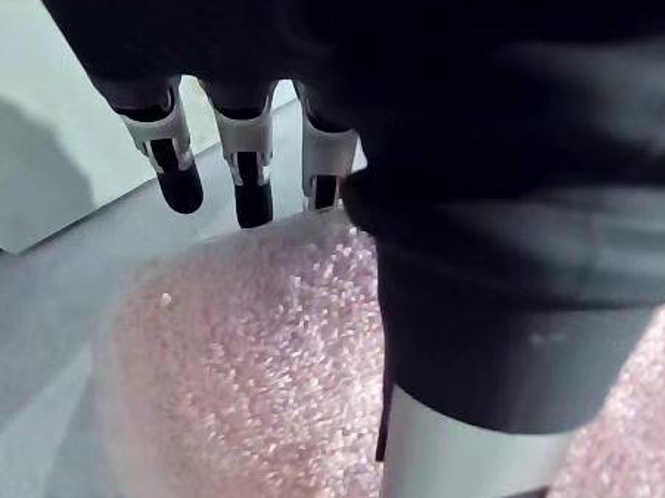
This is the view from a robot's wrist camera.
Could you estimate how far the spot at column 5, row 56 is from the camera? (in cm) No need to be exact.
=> The z-distance from the camera to the spot at column 5, row 56 is 11 centimeters.
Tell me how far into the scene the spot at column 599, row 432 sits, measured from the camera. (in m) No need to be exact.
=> In camera coordinates, the spot at column 599, row 432 has a depth of 0.13 meters.
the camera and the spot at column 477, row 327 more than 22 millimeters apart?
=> yep
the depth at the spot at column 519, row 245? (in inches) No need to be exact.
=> The distance from the camera to the spot at column 519, row 245 is 2 inches.
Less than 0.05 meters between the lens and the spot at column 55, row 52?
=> nope
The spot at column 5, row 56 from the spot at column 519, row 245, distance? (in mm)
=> As the crow flies, the spot at column 5, row 56 to the spot at column 519, row 245 is 125 millimeters.
